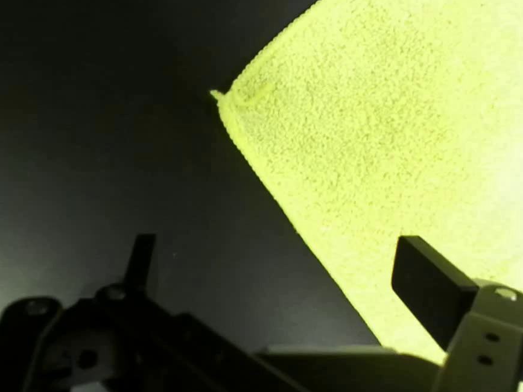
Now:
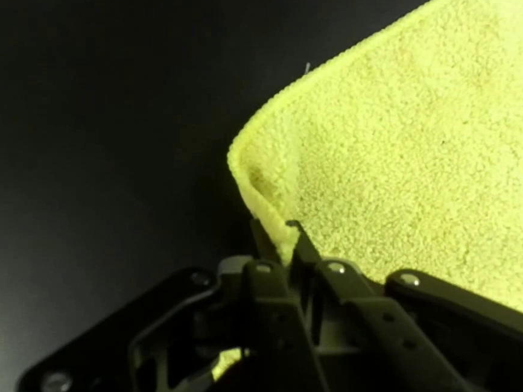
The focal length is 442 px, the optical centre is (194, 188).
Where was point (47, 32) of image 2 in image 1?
out of view
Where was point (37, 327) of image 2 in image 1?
[93, 219]
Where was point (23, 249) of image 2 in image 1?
[68, 159]
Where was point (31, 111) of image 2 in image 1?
[49, 39]
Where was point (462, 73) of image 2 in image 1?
out of view
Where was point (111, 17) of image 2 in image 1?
out of view
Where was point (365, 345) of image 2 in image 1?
on the gripper
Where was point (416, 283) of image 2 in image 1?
on the gripper
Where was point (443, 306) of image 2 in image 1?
on the gripper
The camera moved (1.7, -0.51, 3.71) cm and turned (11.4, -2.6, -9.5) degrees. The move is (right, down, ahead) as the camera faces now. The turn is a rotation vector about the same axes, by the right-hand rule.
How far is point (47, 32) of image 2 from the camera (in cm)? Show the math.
In image 1: out of view, so can't triangulate
Depth by eye ≈ 17.3 cm
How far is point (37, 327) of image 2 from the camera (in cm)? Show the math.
In image 1: (93, 219)
Lens distortion: small
Corrected for the turn = (93, 219) rotated by (-11.4, 2.6, 9.5) degrees = (100, 293)
Shift in x = 100 - 37 = 63 px
Pixels from centre = 100 - 194 = -94 px
Depth = (focal length · move right - pixels from centre · move ahead) / shift = (442 · 1.7 - (-94) · 3.71) / 63 = (751.4 - (-348.74)) / 63 = 1100.14 / 63 = 17.5 cm
